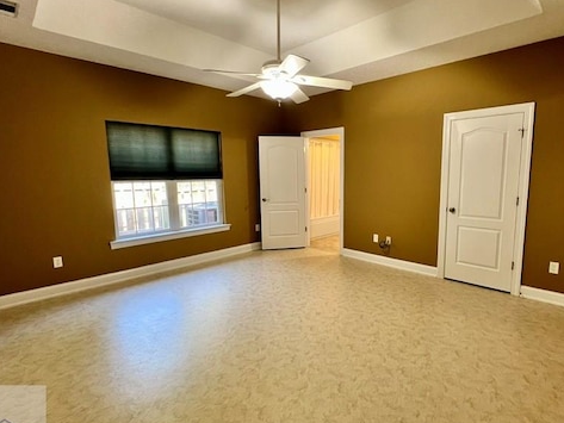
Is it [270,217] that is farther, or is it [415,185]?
[270,217]

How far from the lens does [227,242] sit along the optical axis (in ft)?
16.9

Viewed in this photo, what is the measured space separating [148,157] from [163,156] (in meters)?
0.20

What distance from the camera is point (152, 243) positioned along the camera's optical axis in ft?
14.4

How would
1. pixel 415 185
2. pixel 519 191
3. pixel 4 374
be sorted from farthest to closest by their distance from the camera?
pixel 415 185 → pixel 519 191 → pixel 4 374

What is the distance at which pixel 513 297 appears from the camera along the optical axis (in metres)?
3.05

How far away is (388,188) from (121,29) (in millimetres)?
3534

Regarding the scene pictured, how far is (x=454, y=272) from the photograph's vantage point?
358cm

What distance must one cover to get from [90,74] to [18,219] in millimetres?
1709

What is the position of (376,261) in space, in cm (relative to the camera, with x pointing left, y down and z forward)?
(-142, 73, 448)

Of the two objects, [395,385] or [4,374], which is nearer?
[395,385]

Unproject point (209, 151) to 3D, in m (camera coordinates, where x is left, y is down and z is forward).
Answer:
(1.06, -0.91, 4.88)

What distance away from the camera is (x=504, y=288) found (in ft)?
10.4

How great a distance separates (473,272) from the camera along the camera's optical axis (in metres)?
3.41

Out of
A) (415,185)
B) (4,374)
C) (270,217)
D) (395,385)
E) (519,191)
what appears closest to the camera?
(395,385)

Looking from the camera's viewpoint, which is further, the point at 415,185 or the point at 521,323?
the point at 415,185

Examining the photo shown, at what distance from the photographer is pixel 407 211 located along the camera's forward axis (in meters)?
4.03

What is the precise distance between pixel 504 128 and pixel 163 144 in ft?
13.8

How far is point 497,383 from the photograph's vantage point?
6.09 feet

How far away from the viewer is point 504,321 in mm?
2584

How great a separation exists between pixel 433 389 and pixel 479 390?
0.93ft

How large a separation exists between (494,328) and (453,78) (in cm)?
272

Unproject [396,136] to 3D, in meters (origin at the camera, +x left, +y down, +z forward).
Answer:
(-1.56, -1.02, 4.03)
